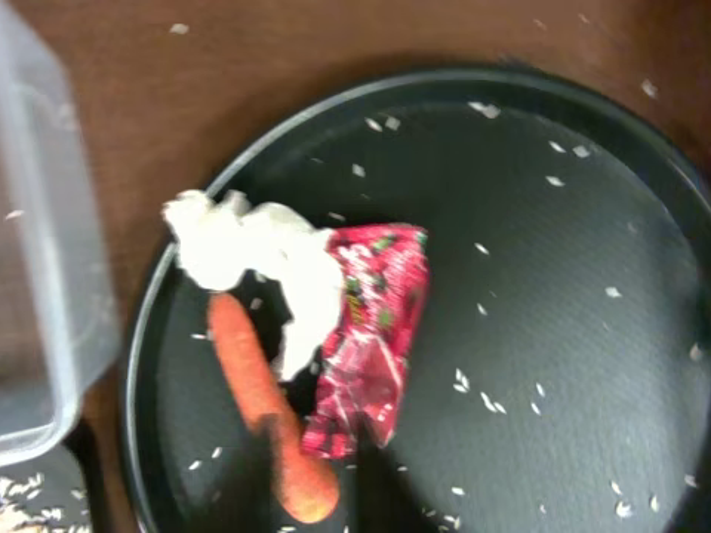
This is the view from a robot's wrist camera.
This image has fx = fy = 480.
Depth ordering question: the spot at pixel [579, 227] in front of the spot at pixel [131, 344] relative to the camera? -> No
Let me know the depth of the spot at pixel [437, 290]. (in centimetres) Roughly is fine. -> 27
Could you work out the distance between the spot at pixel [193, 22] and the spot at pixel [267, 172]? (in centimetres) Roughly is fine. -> 9
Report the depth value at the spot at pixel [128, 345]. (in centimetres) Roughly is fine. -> 24
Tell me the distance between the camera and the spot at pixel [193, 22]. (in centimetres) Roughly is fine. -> 25
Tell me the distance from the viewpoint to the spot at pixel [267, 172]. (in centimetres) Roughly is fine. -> 25
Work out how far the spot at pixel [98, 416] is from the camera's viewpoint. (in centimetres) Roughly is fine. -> 25
